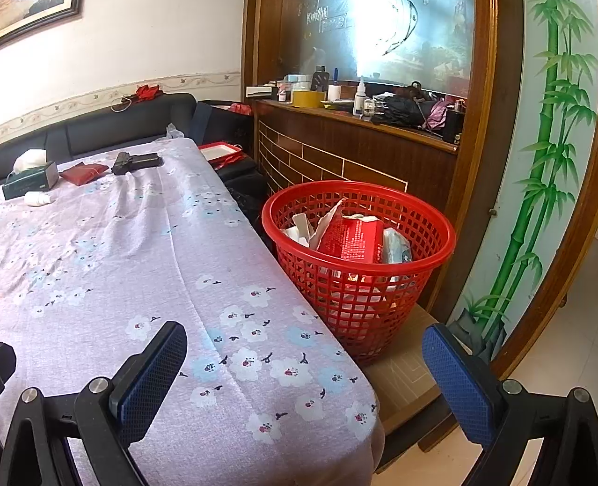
In the real scene, the spot at <316, 369> and the floral-clothed counter @ <90, 255> are separated by 28.9 cm, point to point.
In the real scene, the spot at <280, 481> and the spot at <295, 243> are separated by 18.2 cm, point to point.
In the real scene, the spot at <241, 273> and the spot at <409, 361> are separated by 24.9 cm, point to point.
In the real scene, the spot at <459, 402> and the spot at <302, 55> are separated by 138.7 cm, point to point.
